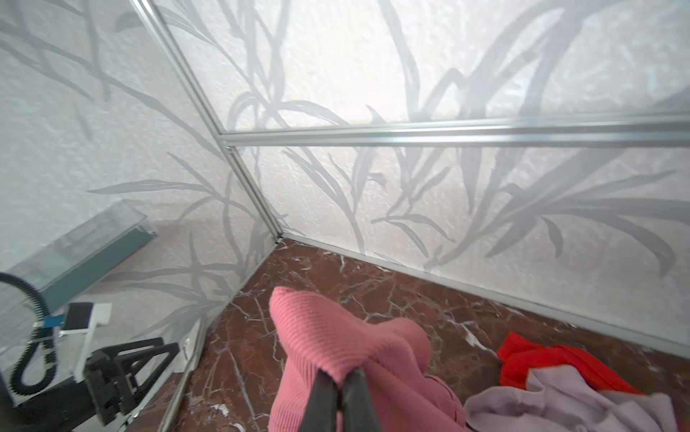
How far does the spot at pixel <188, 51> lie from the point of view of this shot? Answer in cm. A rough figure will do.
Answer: Depth: 63cm.
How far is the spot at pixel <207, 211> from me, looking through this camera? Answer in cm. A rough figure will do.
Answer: I'd estimate 78cm.
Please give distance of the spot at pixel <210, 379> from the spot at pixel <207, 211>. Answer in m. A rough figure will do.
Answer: ~0.44m
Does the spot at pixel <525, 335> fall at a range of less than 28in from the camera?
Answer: Yes.
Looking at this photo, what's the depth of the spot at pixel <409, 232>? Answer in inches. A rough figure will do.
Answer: 24in.
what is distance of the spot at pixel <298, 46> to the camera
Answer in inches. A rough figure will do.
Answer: 18in or so.
